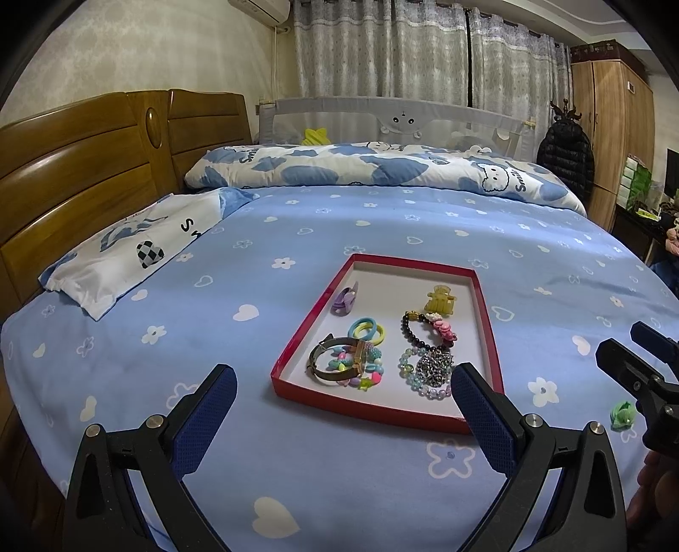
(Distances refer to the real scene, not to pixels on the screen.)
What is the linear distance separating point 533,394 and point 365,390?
187mm

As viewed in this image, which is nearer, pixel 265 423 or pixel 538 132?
pixel 265 423

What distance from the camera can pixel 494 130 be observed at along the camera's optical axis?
126.6 centimetres

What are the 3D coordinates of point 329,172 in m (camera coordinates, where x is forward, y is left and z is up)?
(0.961, 0.058, 0.470)

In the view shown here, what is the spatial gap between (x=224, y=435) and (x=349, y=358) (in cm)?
15.0

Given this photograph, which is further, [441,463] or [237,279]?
[237,279]

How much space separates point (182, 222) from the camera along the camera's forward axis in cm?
57.3

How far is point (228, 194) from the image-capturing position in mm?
750

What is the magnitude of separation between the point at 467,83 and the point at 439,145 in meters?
0.975

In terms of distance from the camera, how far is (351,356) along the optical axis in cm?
27.4

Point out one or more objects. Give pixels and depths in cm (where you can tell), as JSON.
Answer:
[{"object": "silver chain", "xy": [433, 367]}, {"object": "pillow", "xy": [127, 251], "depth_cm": 41.9}, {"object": "shallow red tray", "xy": [297, 331], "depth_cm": 27.4}, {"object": "mesh bed rail", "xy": [395, 121]}, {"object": "wooden headboard", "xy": [85, 170]}, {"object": "wardrobe", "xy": [611, 128]}]

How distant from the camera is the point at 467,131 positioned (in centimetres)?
134.2

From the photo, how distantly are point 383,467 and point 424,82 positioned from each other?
2510mm

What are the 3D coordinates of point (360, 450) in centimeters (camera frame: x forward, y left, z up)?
(18.2, -1.3, -12.8)

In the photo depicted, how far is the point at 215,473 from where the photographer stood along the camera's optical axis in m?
0.155

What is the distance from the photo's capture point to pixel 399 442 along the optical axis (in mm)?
185

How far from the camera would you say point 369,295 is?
0.383 m

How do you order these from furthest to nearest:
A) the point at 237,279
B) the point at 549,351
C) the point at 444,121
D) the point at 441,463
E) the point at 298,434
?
1. the point at 444,121
2. the point at 237,279
3. the point at 549,351
4. the point at 298,434
5. the point at 441,463
